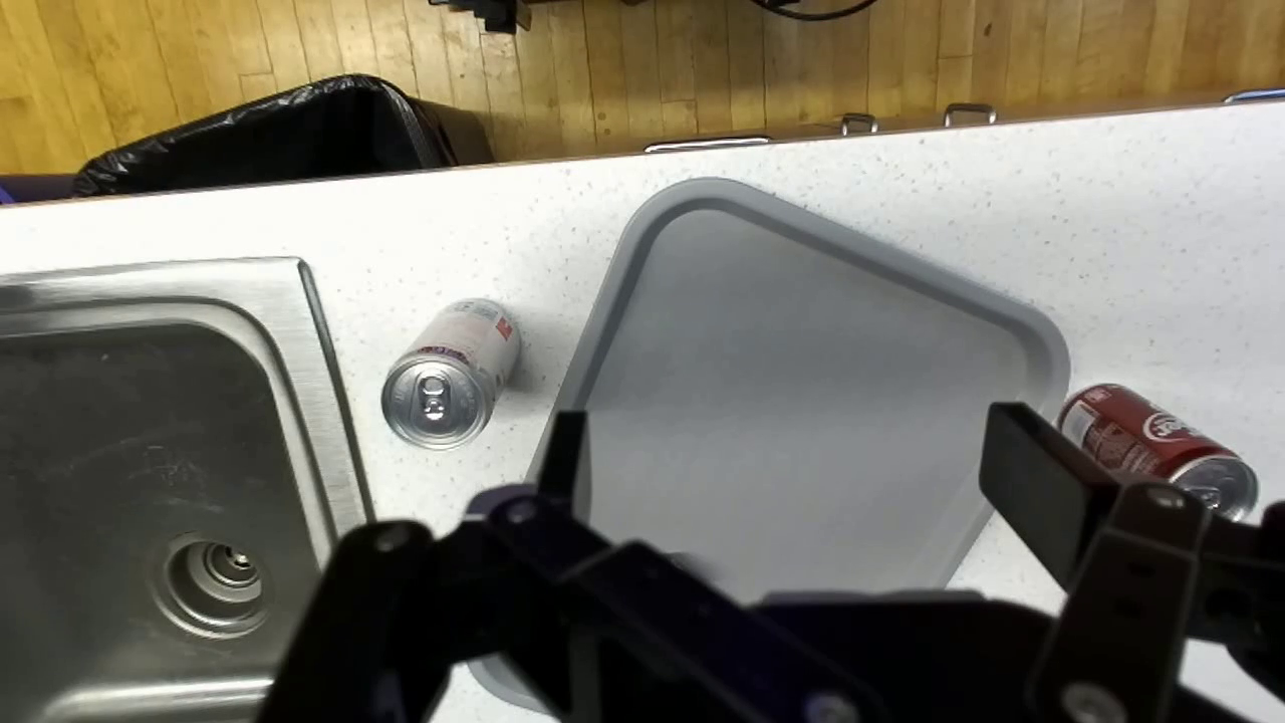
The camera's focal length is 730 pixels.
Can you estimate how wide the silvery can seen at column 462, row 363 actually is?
5.3 centimeters
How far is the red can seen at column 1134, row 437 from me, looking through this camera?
42.9 centimeters
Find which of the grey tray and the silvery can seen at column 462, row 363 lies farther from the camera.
the grey tray
